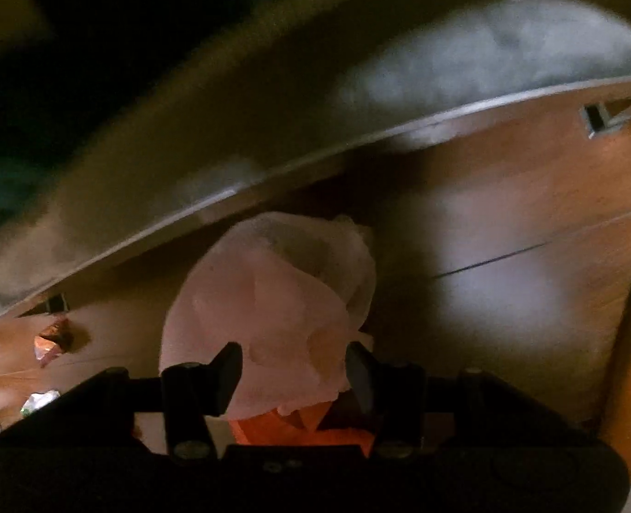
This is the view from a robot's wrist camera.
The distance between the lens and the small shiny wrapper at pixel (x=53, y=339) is 0.309 meters.
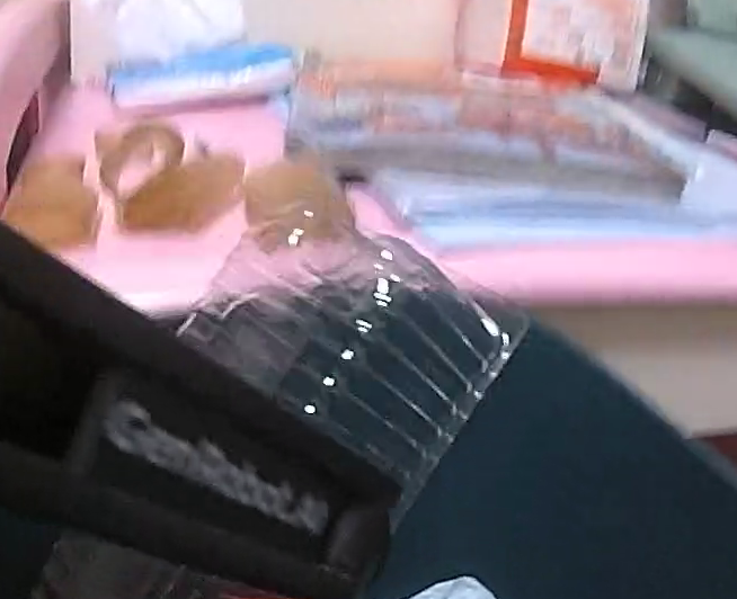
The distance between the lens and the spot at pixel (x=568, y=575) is 0.253 meters.
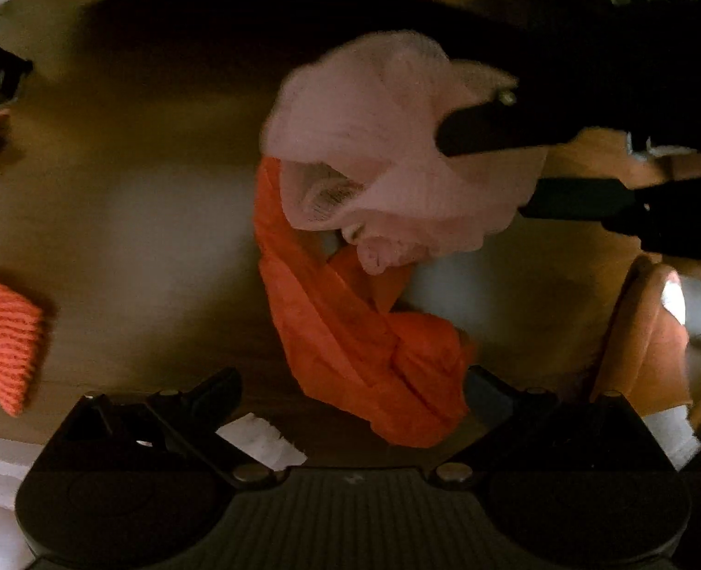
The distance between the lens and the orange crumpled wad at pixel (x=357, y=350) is 0.172 meters.
